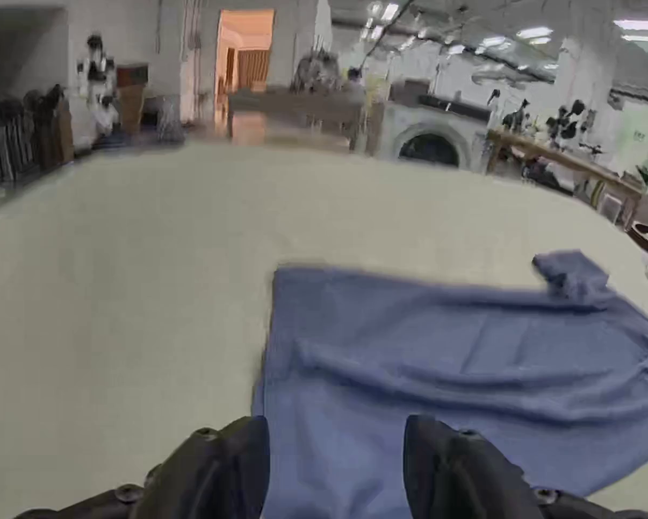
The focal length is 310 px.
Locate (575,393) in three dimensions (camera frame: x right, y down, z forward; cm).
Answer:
(27.9, 14.3, 24.0)

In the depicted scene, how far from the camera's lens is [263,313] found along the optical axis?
0.315 metres

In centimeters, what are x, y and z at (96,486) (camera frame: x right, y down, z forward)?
(-16.9, 16.0, 13.9)

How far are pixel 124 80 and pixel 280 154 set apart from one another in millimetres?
4954

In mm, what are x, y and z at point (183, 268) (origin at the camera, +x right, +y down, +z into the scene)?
(-178, 9, 363)

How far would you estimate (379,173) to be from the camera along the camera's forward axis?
84.6 centimetres

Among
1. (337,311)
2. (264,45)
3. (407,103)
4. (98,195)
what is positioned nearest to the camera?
(337,311)

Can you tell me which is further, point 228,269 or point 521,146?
point 521,146

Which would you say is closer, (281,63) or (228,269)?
(228,269)

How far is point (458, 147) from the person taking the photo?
4.969 ft

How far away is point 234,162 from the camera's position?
79.2 cm

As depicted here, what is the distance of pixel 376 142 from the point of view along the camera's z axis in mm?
1548

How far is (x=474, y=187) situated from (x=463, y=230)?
417 millimetres

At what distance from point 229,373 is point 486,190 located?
941 millimetres

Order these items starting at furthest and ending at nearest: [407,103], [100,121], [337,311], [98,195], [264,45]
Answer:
[264,45], [100,121], [407,103], [98,195], [337,311]

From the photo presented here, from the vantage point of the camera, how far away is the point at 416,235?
514 millimetres

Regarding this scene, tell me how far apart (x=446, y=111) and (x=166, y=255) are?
1535mm

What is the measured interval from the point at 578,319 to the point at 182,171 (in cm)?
85.7

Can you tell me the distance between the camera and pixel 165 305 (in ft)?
1.008

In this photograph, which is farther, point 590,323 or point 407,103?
point 407,103

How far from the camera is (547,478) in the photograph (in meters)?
0.172

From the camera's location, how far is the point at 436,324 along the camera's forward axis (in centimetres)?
32.6

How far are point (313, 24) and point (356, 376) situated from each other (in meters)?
6.779
